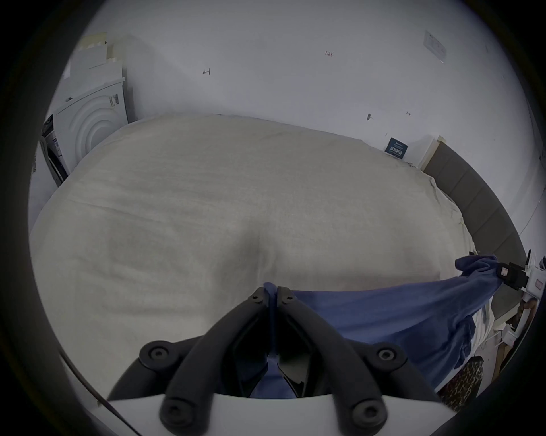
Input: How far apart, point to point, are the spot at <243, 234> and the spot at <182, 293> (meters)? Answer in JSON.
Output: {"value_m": 0.138}
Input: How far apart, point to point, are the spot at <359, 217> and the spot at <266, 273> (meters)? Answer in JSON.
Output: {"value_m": 0.258}
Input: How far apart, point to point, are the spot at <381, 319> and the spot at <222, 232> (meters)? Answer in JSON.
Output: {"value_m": 0.292}
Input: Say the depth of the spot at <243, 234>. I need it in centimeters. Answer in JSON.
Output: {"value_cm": 27.0}
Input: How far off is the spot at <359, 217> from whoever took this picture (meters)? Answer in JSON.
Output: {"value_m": 0.348}
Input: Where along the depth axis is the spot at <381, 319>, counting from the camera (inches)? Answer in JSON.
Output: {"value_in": 6.8}
